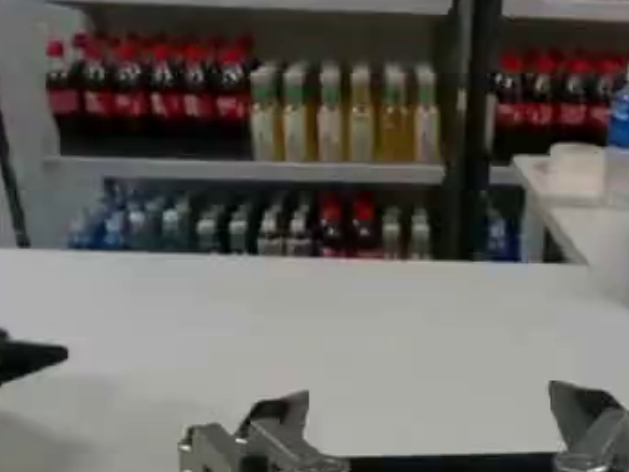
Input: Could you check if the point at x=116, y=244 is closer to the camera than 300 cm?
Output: Yes
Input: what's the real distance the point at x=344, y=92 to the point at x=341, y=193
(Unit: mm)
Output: 278 mm
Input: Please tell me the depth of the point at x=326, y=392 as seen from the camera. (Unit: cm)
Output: 44.2 cm
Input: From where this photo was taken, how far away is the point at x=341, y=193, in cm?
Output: 156.2 cm
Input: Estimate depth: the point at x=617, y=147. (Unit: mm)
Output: 825 mm
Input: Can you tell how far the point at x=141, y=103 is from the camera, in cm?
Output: 141.1 cm
